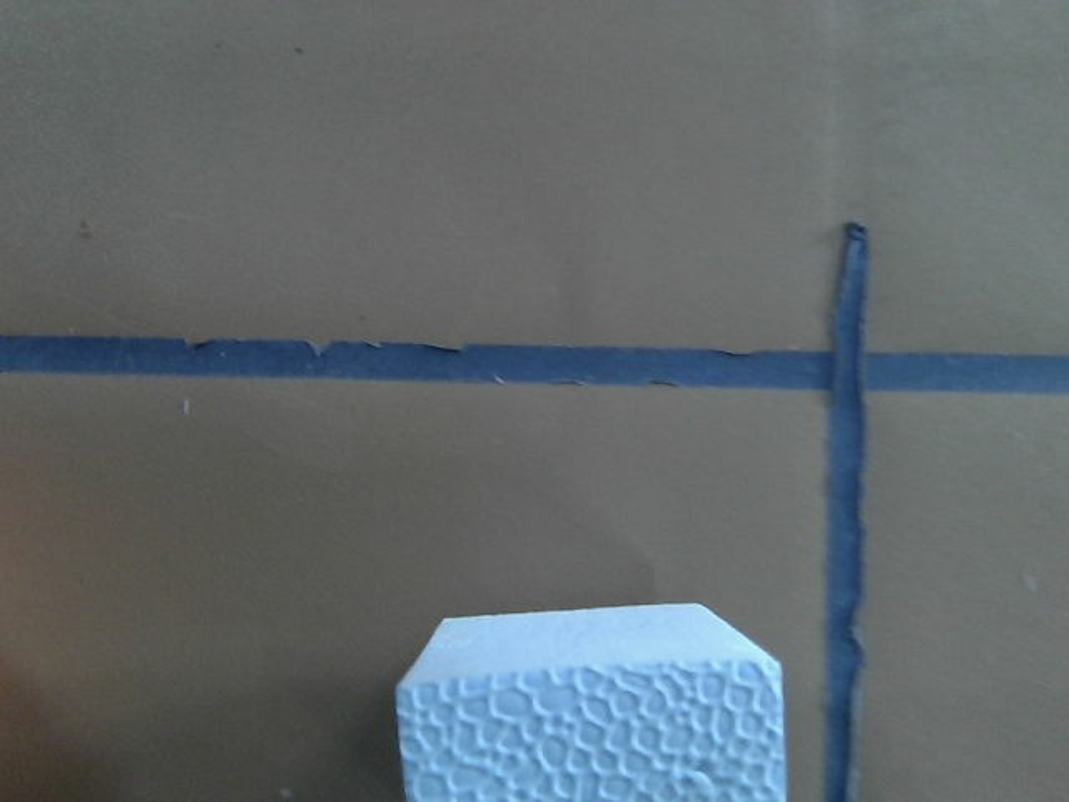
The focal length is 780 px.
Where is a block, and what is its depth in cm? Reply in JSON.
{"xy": [652, 702], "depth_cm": 13.1}
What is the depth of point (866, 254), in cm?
19.9
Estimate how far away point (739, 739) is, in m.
0.130
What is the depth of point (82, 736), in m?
0.191
